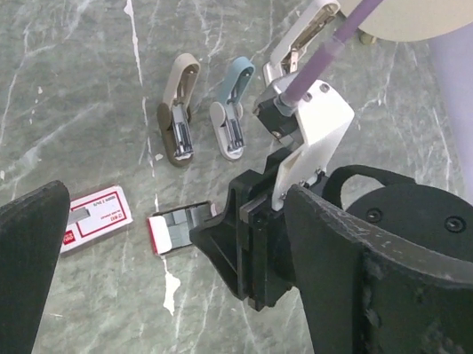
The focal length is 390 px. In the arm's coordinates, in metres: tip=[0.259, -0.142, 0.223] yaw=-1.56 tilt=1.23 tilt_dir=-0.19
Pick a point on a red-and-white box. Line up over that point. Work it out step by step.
Red-and-white box: at (107, 205)
Spot straight below the gripper: (59, 225)
Gap right in the image ≈ 0.036 m
Gap up in the image ≈ 0.019 m
Image right, in the arm's axes = (cos(yaw), sin(yaw)) = (cos(-1.56), sin(-1.56)) = (0.011, -1.000)
Image up, in the arm's axes = (-sin(yaw), cos(yaw)) = (1.000, 0.011)
Move = gap right × image right + gap up × image up = 0.036 × (0.011, -1.000) + 0.019 × (1.000, 0.011) = (0.019, -0.036) m
Target = tip + move = (0.259, -0.142) + (0.019, -0.036) = (0.278, -0.178) m
Distance to move = √(0.019² + (-0.036)²) = 0.041 m
Lined up before moving (within 0.02 m)? 0.041 ≥ 0.02, so no
